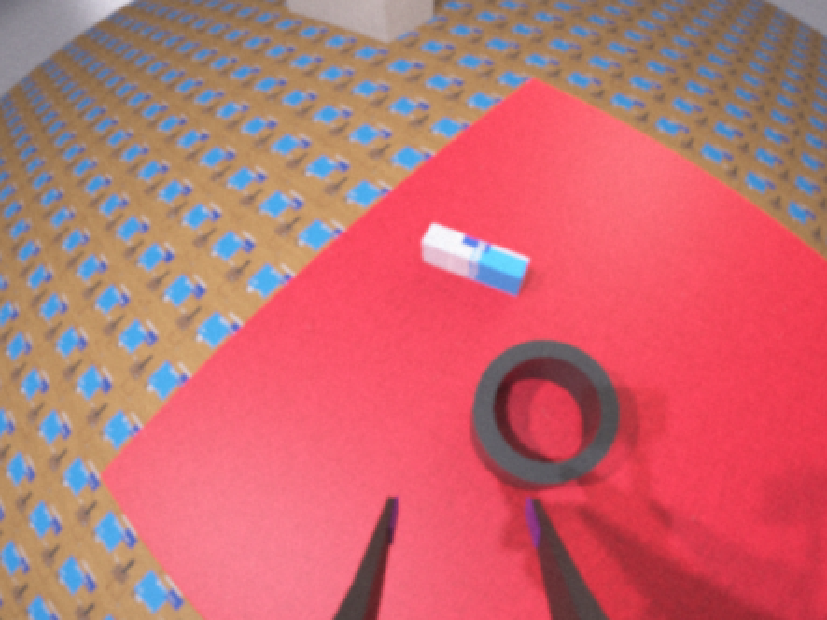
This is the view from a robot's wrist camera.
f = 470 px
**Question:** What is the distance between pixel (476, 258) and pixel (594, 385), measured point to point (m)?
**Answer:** 0.14

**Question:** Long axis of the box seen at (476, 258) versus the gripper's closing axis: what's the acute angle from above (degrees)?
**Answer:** 23

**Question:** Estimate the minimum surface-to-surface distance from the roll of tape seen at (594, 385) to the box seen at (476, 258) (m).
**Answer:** 0.06

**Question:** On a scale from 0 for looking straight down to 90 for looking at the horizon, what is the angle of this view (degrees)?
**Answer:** 28

